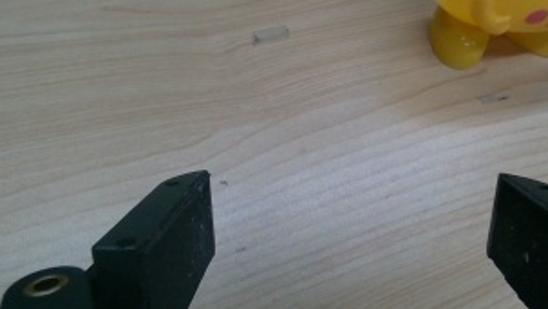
Operator: Is pixel x=402, y=74 or is pixel x=226, y=152 the farther one from the camera?
Robot: pixel x=402, y=74
Operator: pixel x=304, y=6 or the cup at x=538, y=13 nearer to camera
Robot: the cup at x=538, y=13
Operator: how far away is pixel x=299, y=107 from the camera in this shot
[centimeters] Roughly is fine.
Robot: roughly 19cm
Operator: What's the range from the camera to pixel x=47, y=74 in centimeters? Roughly is fine.
Robot: roughly 19cm
Operator: please estimate depth for pixel x=20, y=47
[centimeters] Roughly is fine.
Robot: roughly 20cm
Operator: Can you measure pixel x=402, y=74 to the cup at x=538, y=13 in centimeters? Roughly is fine.
Robot: roughly 7cm
